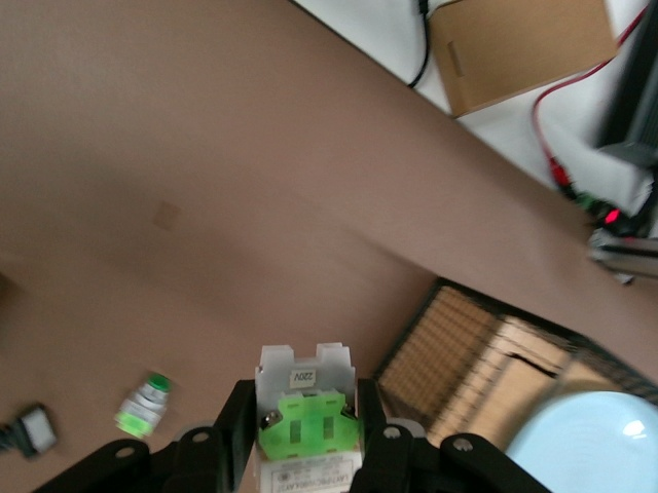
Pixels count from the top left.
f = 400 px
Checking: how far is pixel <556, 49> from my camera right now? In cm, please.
46.0 centimetres
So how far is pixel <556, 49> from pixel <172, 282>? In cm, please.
52.4 centimetres
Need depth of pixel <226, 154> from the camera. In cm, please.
45.6 centimetres
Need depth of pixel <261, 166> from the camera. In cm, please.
46.2 centimetres
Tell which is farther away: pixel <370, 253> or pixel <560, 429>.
pixel <370, 253>
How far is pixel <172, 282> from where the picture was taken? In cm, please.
46.3 centimetres
